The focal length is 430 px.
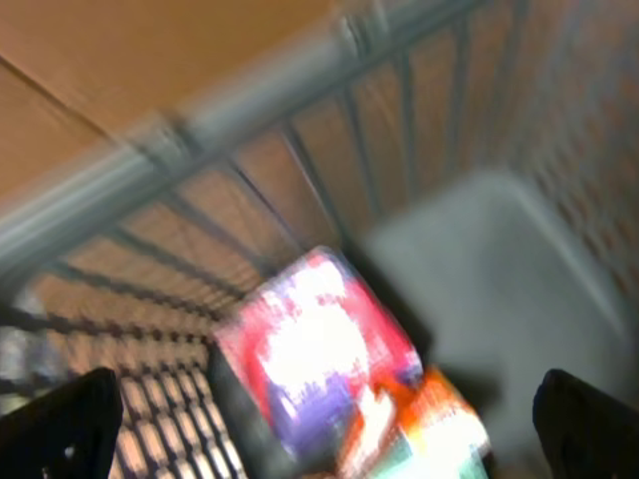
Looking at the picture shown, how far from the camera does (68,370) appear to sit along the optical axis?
10.42 inches

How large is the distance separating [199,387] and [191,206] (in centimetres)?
21.3

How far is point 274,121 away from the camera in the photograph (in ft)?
0.730

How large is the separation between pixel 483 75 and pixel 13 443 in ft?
0.981

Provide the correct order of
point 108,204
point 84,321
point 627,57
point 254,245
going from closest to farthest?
point 108,204 → point 627,57 → point 84,321 → point 254,245

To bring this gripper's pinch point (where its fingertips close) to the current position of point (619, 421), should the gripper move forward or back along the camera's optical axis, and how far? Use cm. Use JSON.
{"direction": "back", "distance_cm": 2.7}

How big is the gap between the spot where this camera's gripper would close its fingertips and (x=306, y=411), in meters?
0.271

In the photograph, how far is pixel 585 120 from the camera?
29.8 cm

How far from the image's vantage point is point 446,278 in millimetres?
406

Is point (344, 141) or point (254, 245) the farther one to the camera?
point (254, 245)

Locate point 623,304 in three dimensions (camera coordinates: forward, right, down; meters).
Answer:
(0.362, 0.260, 0.055)

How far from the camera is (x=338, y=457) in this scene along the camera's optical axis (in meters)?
0.367

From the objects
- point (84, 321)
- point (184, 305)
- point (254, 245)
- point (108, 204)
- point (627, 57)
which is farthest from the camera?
point (184, 305)

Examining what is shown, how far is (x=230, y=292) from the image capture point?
0.378 meters

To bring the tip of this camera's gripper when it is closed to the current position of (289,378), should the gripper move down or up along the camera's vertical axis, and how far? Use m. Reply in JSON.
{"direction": "down", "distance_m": 0.079}

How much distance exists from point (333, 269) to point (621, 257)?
0.767 ft

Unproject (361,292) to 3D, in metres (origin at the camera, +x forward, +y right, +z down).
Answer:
(0.365, 0.035, 0.044)

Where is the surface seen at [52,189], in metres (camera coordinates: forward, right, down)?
(0.202, -0.124, -0.023)

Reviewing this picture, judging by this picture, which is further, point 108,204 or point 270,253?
point 270,253

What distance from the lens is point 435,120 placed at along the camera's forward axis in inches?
11.81

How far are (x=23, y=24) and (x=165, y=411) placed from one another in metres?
0.288

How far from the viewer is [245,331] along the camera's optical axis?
0.369 meters

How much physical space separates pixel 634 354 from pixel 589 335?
0.117ft

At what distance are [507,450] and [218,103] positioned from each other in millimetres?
353

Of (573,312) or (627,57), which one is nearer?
(627,57)

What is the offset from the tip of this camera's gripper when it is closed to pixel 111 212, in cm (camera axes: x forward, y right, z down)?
(12.2, -10.5, -4.8)

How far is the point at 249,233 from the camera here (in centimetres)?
30.7
